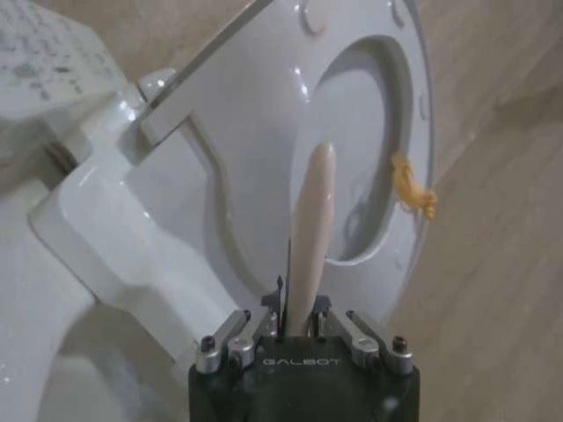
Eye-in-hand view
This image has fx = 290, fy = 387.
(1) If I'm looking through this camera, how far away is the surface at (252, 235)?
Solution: 34.8 cm.
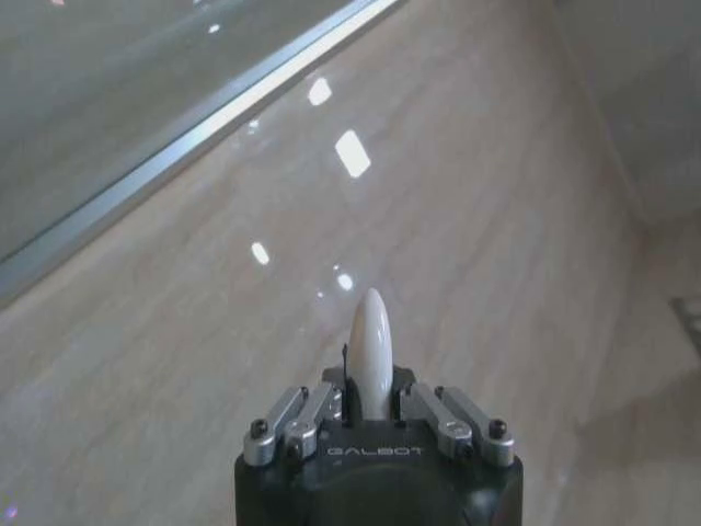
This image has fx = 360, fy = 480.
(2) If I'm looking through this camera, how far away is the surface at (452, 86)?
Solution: 72.1 cm.
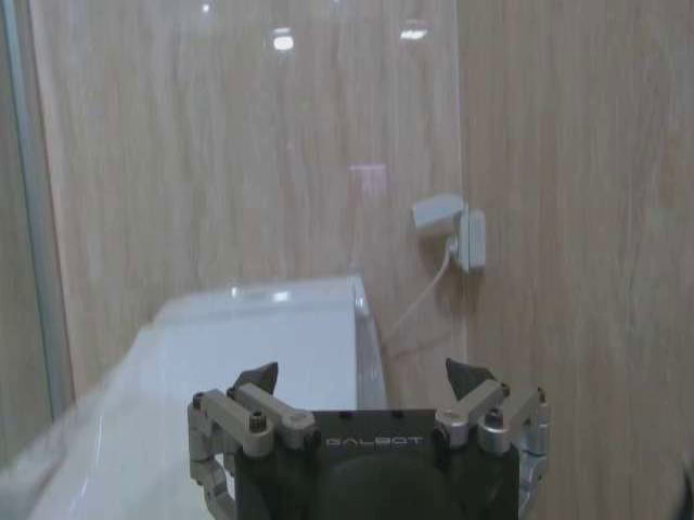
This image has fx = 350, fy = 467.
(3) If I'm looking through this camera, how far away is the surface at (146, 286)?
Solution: 81.5 cm.
